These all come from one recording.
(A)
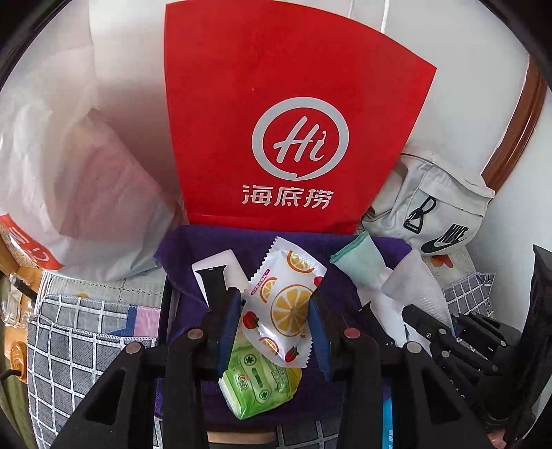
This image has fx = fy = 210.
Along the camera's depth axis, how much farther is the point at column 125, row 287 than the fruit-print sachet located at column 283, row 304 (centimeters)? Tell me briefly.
My estimate is 9.6 centimetres.
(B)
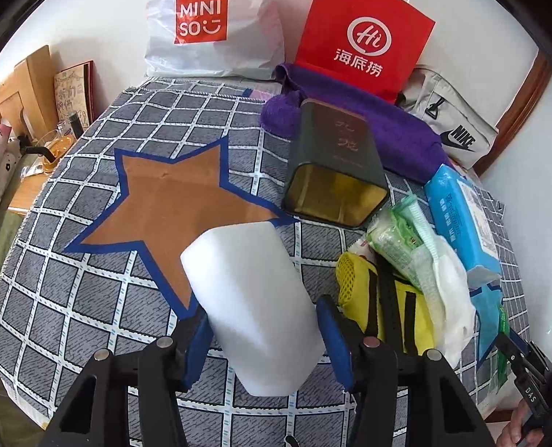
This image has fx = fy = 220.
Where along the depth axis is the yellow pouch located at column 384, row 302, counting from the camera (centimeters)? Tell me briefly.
About 14.8 centimetres from the camera.
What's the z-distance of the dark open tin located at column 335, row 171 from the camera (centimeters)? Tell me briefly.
Roughly 15.3 centimetres from the viewpoint.
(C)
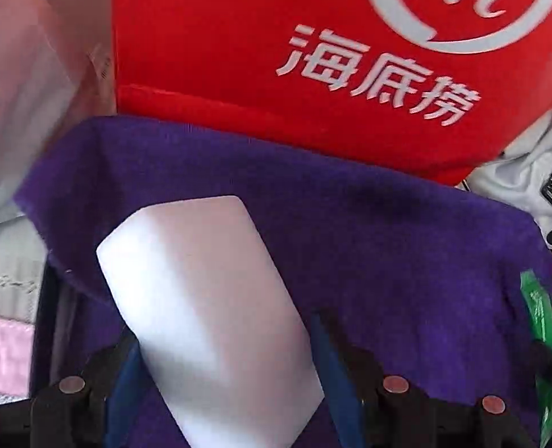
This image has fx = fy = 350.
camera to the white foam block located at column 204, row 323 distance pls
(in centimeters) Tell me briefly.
Depth: 9.5 centimetres.
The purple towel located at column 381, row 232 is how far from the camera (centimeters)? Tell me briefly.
Estimated at 20.2 centimetres.
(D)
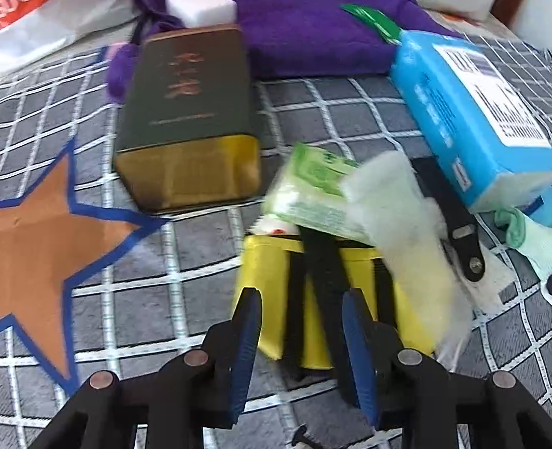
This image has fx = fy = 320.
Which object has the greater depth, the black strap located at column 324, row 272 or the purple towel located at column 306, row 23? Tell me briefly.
That's the purple towel.
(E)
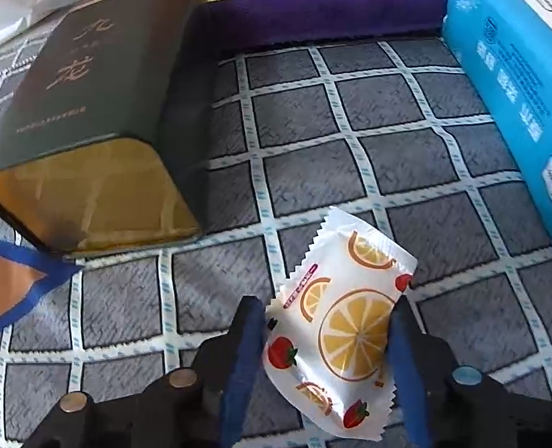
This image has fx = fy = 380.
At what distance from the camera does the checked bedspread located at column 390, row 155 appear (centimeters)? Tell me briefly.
Roughly 15.4 centimetres.
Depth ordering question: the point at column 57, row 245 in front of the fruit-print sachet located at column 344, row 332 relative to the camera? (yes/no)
No.
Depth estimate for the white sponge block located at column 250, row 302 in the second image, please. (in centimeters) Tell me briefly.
Roughly 9.3 centimetres from the viewpoint.
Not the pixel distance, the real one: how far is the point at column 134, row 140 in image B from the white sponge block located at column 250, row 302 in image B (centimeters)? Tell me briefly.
That's roughly 22.6 centimetres.
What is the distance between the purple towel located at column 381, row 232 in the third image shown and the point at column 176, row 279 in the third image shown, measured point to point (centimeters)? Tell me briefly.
I get 14.0 centimetres.
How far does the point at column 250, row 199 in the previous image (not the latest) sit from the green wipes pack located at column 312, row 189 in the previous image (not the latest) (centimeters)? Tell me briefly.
5.9 centimetres or so.
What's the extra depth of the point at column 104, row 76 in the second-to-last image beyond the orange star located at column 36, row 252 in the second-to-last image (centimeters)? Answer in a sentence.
The point at column 104, row 76 in the second-to-last image sits 8.5 centimetres further back.
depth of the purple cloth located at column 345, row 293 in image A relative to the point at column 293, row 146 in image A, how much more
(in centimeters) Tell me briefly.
About 8.7 centimetres further away.
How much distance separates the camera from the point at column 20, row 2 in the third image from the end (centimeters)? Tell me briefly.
Maybe 8.1 centimetres.
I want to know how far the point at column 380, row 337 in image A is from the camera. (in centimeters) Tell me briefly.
Roughly 21.3 centimetres from the viewpoint.
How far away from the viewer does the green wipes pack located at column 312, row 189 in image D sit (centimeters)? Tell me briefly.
I'd say 15.0 centimetres.
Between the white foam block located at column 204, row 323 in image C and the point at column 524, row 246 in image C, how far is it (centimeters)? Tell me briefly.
About 26.2 centimetres apart.
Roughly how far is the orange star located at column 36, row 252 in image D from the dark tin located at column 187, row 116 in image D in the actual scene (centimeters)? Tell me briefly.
About 14.1 centimetres.
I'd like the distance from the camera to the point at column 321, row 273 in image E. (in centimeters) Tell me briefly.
Estimated at 11.8 centimetres.
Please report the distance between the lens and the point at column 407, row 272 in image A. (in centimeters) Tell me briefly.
Around 16.3 centimetres.
